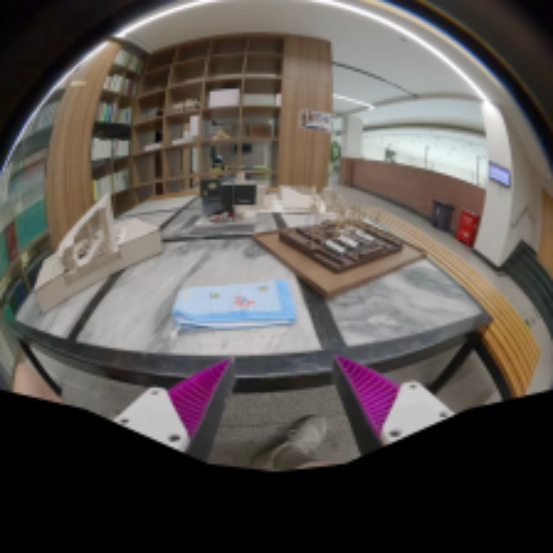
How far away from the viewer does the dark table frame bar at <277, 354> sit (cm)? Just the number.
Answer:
35.5
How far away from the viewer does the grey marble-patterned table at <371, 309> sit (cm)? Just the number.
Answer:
46.2
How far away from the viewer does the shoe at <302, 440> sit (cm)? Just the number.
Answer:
49.2
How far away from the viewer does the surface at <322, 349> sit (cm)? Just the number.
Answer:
36.5
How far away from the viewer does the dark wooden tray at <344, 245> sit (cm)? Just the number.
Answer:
67.4
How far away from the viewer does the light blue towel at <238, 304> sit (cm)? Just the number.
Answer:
44.1
